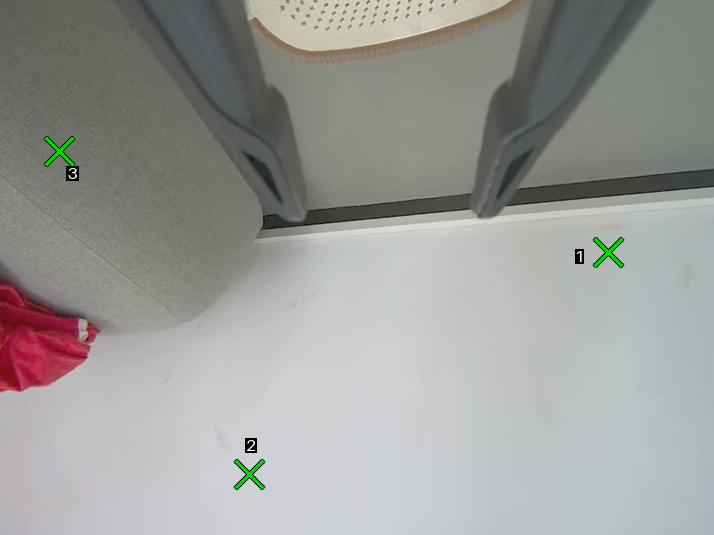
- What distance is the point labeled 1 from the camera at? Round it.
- 0.56 m, roughly.
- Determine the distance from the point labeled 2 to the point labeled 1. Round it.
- About 0.59 m.
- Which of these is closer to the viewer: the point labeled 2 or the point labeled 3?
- The point labeled 3 is closer.
